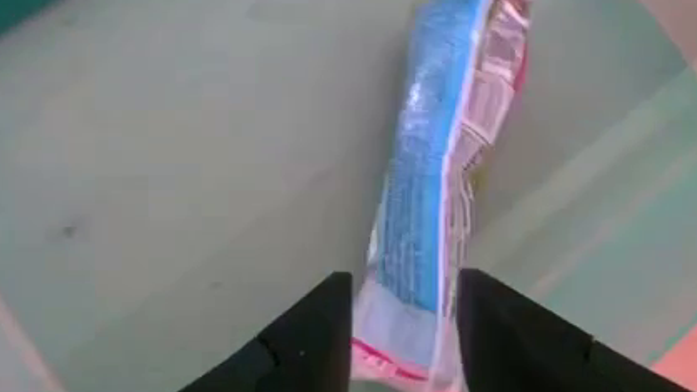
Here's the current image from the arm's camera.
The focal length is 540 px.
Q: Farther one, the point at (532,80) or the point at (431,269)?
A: The point at (532,80)
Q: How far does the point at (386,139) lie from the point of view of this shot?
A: 18.2 cm
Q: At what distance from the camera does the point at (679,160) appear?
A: 19.3 cm
